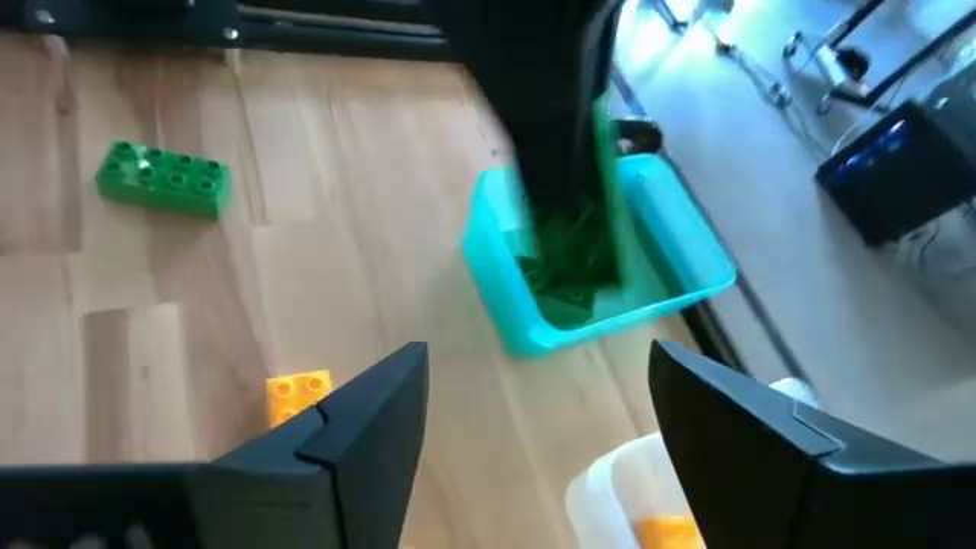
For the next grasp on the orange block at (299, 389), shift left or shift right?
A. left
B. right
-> A.
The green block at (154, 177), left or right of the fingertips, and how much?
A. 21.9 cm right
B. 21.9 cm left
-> B.
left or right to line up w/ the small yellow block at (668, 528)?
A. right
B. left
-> A.
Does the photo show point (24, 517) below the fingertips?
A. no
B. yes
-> B.
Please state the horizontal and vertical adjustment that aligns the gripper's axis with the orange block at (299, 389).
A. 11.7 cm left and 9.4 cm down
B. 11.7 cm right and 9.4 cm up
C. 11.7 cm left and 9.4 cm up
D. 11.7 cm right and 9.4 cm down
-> A.
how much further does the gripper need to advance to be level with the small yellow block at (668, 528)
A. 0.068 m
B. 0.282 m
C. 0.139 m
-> C.
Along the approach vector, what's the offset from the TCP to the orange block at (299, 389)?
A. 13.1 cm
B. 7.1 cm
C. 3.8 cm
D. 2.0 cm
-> A.
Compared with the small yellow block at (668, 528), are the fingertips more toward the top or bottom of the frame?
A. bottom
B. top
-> B.
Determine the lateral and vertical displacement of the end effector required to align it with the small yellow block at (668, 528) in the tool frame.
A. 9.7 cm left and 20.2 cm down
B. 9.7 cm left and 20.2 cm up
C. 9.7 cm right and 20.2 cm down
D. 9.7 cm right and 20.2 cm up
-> C.
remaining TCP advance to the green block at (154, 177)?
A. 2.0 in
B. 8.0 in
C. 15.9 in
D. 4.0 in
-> B.
